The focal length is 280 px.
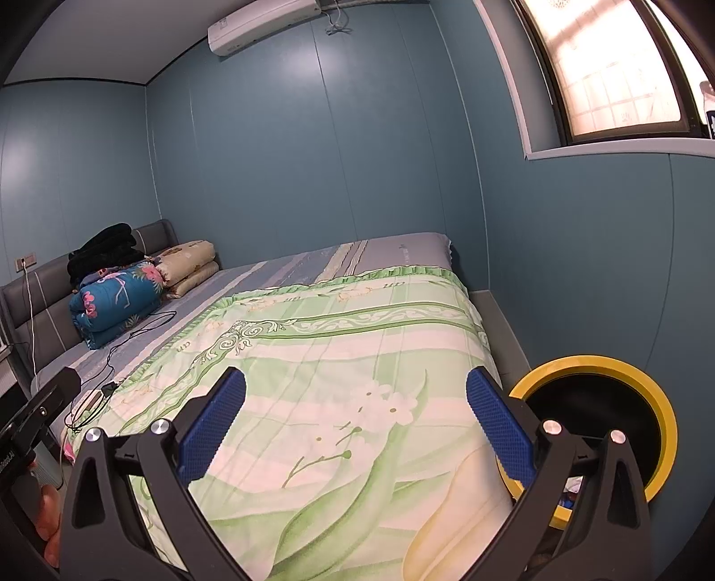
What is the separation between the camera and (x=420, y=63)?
1.29 meters

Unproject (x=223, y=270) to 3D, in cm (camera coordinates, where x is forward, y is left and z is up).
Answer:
(210.6, 111.2, 16.9)

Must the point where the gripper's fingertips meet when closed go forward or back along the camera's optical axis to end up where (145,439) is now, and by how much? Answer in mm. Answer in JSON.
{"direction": "back", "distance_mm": 77}

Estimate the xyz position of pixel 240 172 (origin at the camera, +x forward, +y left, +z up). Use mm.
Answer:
(1824, 885, 895)

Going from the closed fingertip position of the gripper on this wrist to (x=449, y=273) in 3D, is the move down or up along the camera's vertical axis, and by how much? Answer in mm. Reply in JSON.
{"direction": "up", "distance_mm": 97}

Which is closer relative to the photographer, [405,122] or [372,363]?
[372,363]

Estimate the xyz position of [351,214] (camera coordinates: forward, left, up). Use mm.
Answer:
(1801, 31, 511)

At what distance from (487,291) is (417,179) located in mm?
894

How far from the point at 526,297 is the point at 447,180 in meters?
0.92

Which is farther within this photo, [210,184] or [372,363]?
[210,184]

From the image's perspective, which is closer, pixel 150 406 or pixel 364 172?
pixel 150 406

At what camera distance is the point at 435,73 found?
51.29 inches

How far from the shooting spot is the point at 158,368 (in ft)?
2.14

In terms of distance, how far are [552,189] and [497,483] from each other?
0.80 meters

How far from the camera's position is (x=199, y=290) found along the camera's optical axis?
5.407ft

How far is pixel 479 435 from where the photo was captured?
0.959 feet

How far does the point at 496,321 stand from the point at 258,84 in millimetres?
2297

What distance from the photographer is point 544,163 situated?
644mm

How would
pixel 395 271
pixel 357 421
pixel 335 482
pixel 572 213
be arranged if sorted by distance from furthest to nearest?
pixel 395 271 → pixel 572 213 → pixel 357 421 → pixel 335 482

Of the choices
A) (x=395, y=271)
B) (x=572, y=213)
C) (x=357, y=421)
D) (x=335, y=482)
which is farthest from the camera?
(x=395, y=271)

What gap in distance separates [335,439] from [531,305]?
100.8 centimetres

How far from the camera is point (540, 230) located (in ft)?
2.60

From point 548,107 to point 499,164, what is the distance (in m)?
0.45

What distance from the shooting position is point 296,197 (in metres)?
1.83

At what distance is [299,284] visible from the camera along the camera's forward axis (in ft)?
4.10

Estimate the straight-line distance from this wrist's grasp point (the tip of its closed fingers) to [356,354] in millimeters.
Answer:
427

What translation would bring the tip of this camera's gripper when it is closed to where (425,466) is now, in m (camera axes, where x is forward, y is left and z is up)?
(0.136, -0.079, -0.169)
